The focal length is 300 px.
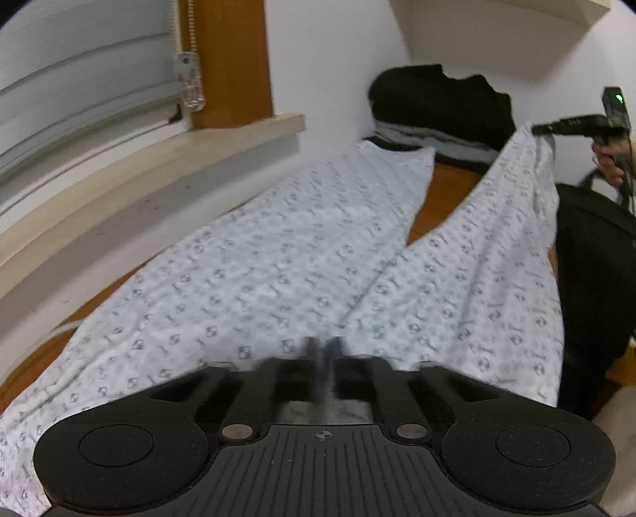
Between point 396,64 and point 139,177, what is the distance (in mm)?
696

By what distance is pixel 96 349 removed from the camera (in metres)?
0.200

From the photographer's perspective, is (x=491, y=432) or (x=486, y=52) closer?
(x=491, y=432)

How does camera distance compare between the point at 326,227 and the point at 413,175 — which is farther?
the point at 413,175

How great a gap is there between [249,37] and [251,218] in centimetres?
25.0

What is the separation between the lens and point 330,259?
0.292 metres

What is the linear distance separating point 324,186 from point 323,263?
0.634ft

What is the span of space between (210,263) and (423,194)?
12.11 inches

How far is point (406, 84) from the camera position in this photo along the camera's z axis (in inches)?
20.71

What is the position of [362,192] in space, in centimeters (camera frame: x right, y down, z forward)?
(5.3, -11.7, 42.0)

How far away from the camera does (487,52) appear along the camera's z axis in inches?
21.85

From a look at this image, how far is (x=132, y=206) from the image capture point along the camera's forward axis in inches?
11.10

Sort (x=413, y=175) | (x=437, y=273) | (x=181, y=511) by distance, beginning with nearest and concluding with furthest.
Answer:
1. (x=181, y=511)
2. (x=437, y=273)
3. (x=413, y=175)

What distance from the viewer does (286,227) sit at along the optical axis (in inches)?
13.52

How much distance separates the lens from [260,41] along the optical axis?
0.306 m

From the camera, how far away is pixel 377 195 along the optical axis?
0.413m

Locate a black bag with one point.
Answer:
[588,278]

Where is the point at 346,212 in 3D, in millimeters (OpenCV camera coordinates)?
(26, -76, 368)

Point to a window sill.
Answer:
(159, 159)
